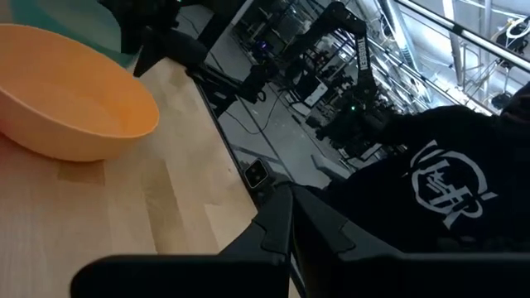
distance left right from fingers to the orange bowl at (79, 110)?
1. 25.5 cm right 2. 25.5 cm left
2.
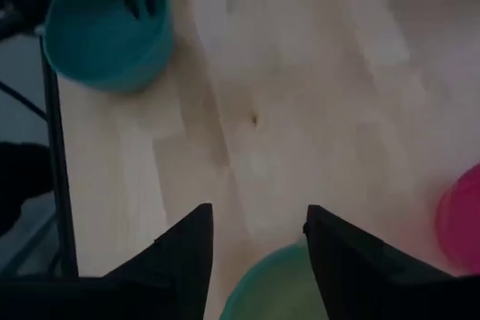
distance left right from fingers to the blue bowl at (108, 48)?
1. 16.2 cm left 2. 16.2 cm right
1.
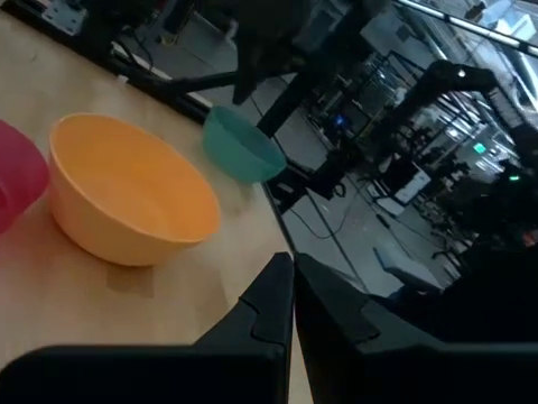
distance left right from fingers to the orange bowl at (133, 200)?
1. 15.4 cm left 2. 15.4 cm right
1.
